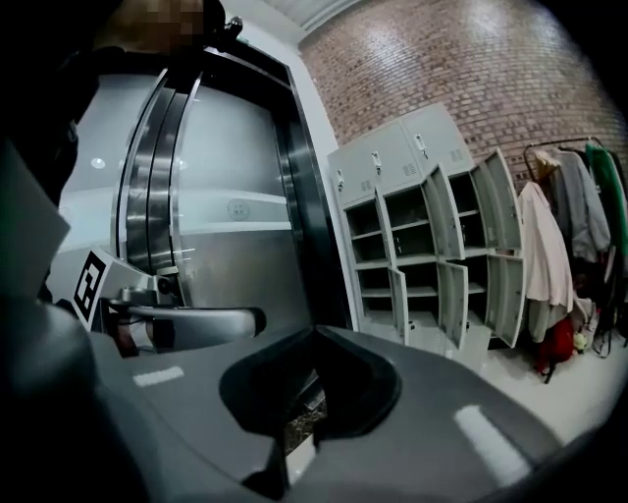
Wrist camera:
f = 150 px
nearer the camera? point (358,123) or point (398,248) Point (398,248).
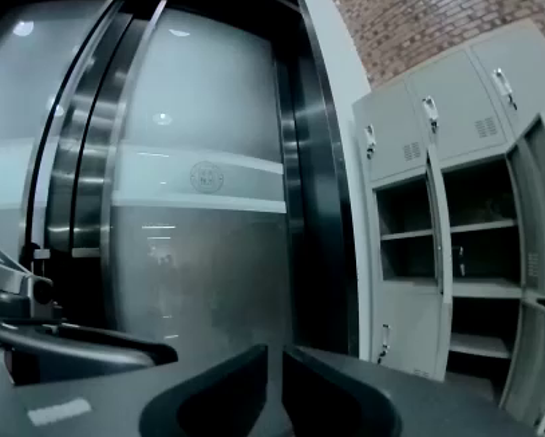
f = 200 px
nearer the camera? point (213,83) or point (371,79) Point (213,83).
